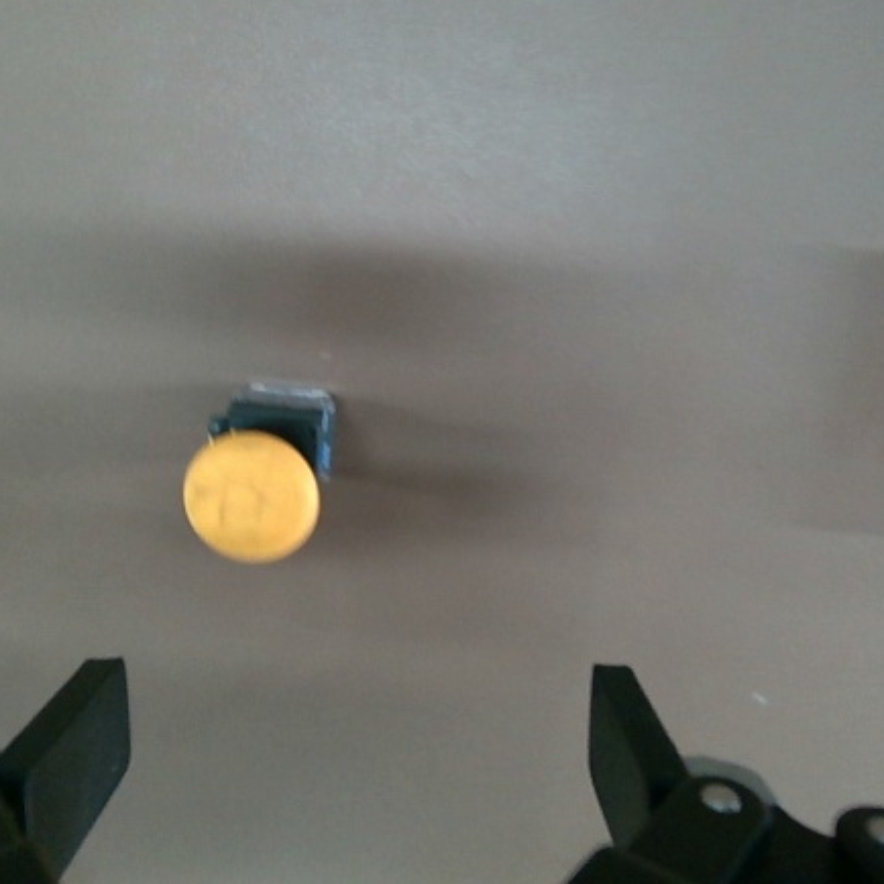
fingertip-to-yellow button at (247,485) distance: 3 in
